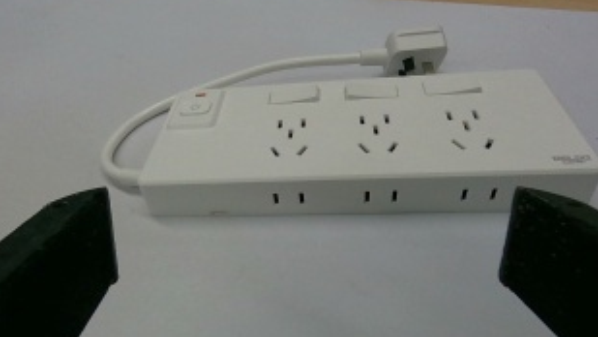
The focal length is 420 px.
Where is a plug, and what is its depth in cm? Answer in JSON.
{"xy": [415, 45], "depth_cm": 25.9}
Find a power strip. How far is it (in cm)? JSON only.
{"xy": [418, 142], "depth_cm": 20.3}
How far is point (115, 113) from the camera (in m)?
0.31
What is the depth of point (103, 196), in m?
0.09
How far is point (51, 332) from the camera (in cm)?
7.1
